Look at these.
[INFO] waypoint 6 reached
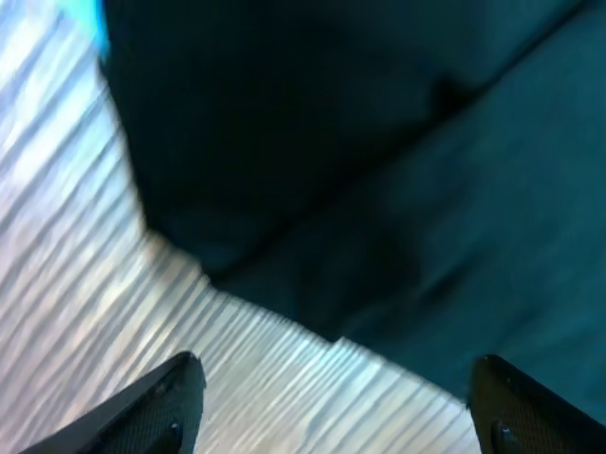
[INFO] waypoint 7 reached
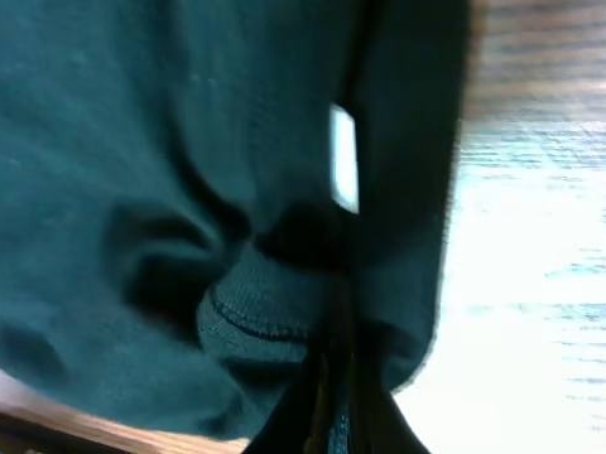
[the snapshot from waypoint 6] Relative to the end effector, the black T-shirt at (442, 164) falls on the right.
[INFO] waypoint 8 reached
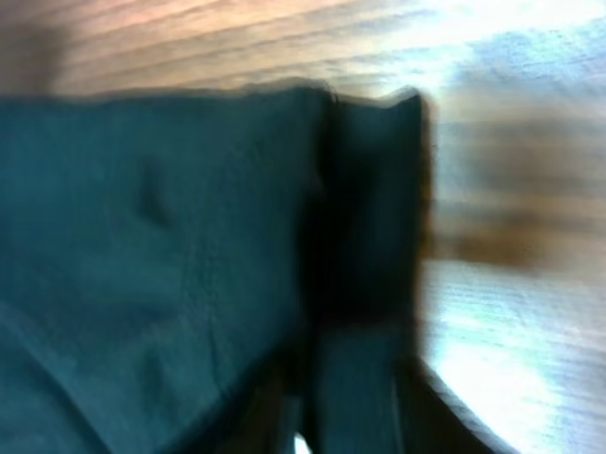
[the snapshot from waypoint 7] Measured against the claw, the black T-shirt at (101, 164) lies left.
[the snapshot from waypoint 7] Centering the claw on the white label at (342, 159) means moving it 0.2 cm to the right and 3.8 cm up.
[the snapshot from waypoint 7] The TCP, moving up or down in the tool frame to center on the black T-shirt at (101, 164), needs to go 2.8 cm up.
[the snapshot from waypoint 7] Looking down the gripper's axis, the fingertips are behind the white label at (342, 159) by 4.8 cm.
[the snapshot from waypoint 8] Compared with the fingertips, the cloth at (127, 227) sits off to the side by 7.6 cm to the left.
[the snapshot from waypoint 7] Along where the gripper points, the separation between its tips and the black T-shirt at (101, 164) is 7.7 cm.
